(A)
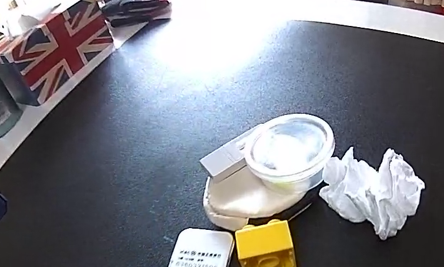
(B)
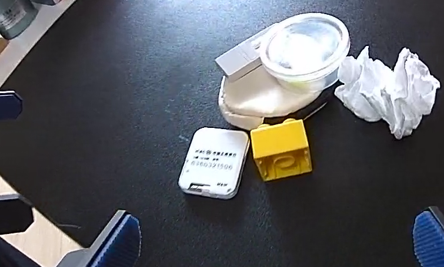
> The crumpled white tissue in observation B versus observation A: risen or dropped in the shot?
Risen.
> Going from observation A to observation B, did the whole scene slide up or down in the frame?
Up.
